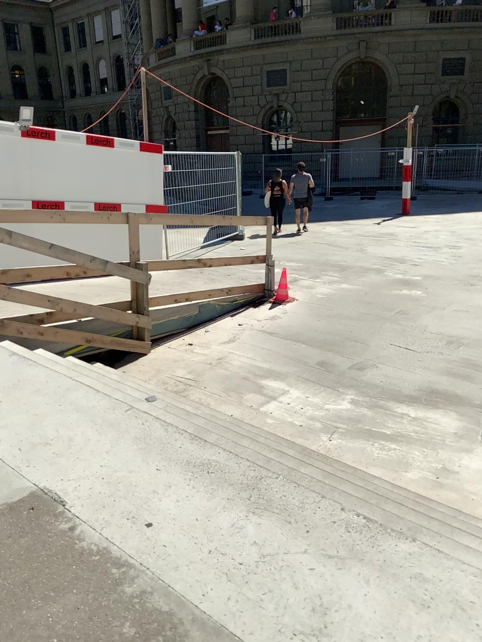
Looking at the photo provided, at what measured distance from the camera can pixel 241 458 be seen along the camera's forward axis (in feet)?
7.93

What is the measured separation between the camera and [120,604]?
1667mm

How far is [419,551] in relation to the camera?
1.83m

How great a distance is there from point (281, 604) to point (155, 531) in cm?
56

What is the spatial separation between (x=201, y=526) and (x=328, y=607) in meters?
0.56

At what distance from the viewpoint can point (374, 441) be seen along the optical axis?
4113 millimetres

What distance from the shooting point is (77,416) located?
2.84 metres

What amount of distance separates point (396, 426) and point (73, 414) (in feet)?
8.57

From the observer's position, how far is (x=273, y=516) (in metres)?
2.02

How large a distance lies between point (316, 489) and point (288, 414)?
2.16m

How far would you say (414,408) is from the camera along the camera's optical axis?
4551mm

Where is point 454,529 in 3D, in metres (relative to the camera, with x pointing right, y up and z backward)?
(0.86, -0.85, -2.17)

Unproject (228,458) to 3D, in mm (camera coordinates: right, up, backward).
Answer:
(-61, -628, -2398)

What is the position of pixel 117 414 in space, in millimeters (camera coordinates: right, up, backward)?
(-662, -506, -2852)

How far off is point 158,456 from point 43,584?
762 mm

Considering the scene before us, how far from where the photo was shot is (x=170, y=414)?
9.63ft

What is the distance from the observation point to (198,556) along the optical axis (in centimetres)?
185
